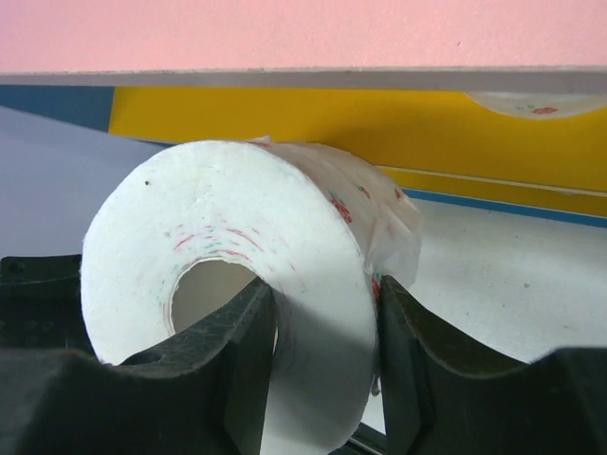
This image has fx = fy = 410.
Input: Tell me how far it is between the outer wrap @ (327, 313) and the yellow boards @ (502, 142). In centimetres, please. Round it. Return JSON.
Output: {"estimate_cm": 12}
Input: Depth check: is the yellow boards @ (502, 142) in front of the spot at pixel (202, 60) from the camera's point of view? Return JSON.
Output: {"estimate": false}
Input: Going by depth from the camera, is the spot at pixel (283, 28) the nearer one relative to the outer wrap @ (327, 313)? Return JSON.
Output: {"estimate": true}
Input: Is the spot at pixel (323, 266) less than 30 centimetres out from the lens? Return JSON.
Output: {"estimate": true}
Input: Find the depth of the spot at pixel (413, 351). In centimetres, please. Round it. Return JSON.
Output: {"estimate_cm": 8}
